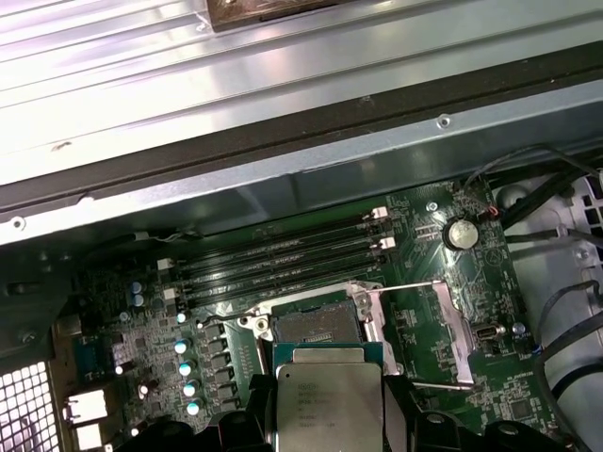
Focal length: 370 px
The cpu at 325,400: less than 62 mm from camera? Return a boolean.

false

Of the point at 199,37 and the point at 120,438, which has the smaller depth?

point at 120,438

Straight-line distance, the point at 203,266 to the cpu at 325,400 (mm)? Just the number.

148

nearer the camera? the point at 255,401 or the point at 203,266

point at 255,401

If I'm looking through this camera, how far away is the point at 379,114 (mm)? Just the number.

115

